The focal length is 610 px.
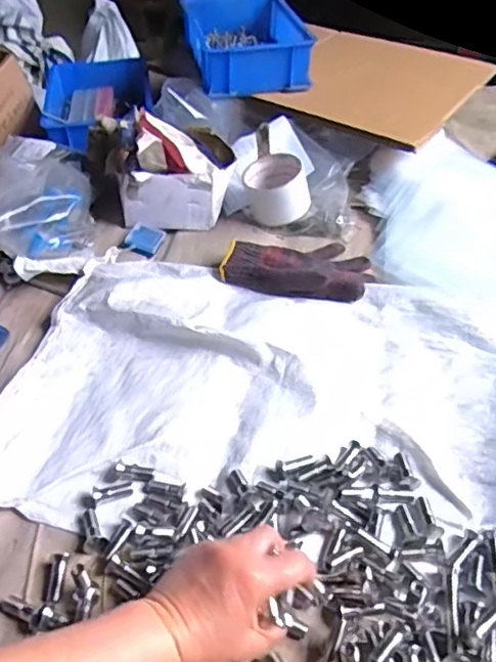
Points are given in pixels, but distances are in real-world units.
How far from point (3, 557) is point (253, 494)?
0.22 meters

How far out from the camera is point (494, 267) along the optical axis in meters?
0.77

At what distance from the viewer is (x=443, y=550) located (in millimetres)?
495

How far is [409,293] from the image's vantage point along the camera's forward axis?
0.70 meters

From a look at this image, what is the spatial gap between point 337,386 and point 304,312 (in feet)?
0.34

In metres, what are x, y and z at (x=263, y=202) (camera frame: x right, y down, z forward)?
(0.021, -0.177, 0.833)

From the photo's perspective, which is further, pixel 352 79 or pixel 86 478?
pixel 352 79

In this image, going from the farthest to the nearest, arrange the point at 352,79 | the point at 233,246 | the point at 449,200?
the point at 352,79 → the point at 449,200 → the point at 233,246

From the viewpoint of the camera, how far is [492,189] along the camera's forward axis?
0.86 meters

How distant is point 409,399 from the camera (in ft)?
2.05

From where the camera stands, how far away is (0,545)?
0.52 meters

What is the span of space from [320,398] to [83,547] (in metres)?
0.26

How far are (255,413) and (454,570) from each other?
0.736 ft

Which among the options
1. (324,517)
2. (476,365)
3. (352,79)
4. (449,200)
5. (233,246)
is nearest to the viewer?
(324,517)

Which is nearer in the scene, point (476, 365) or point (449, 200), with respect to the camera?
point (476, 365)

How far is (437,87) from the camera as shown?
3.208ft

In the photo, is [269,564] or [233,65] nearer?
[269,564]

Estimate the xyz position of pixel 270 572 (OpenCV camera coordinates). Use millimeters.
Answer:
(15, 159, 403)

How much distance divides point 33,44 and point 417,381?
1.15m

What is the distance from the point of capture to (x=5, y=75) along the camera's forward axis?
0.99 metres

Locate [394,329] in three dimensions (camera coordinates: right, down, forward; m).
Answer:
(0.163, -0.001, 0.682)

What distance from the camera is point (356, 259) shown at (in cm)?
77.0

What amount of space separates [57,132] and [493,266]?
65.7 centimetres
